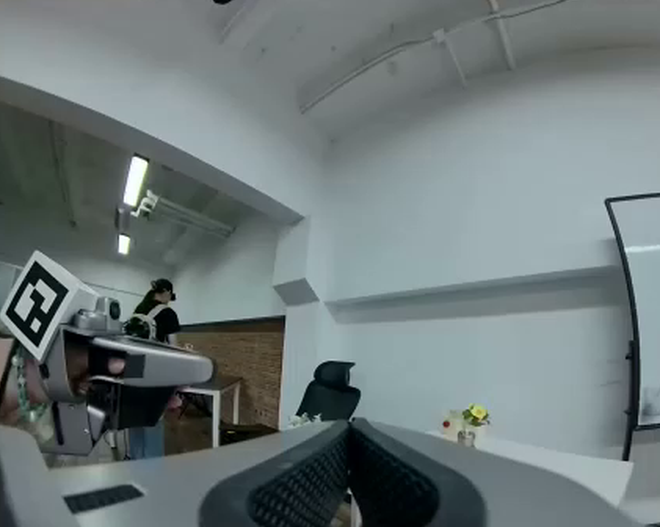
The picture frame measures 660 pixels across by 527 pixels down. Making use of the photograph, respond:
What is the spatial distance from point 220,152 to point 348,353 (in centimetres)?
164.1

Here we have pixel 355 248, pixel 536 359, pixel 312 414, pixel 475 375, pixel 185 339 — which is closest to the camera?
pixel 536 359

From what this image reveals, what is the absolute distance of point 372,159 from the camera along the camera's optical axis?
73.69 inches

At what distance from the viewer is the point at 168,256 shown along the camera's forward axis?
16.439 feet

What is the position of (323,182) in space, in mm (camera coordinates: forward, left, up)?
(2181, 64, 742)

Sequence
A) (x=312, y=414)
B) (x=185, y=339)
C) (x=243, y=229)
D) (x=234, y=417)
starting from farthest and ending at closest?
(x=185, y=339), (x=243, y=229), (x=234, y=417), (x=312, y=414)

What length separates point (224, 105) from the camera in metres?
1.611

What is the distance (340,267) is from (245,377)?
178.6 centimetres

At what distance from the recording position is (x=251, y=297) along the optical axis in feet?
8.239

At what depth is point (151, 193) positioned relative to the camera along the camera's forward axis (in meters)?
2.802

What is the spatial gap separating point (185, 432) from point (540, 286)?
3.811 m

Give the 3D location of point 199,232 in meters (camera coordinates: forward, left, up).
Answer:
(4.024, 2.286, 0.588)

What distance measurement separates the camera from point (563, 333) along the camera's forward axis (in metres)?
0.782

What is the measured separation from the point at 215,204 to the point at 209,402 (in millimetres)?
2819

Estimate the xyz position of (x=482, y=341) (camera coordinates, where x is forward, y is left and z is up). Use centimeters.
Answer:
(104.1, -79.7, -38.6)

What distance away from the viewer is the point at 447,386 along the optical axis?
42.21 inches

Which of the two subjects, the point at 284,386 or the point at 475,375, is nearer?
the point at 475,375

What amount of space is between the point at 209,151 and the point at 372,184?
1148mm

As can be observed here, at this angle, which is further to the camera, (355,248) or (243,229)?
(243,229)

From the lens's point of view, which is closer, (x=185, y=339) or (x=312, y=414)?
(x=312, y=414)

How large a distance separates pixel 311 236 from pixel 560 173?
5.301 feet

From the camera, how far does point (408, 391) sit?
120.5 centimetres

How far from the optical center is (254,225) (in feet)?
9.807
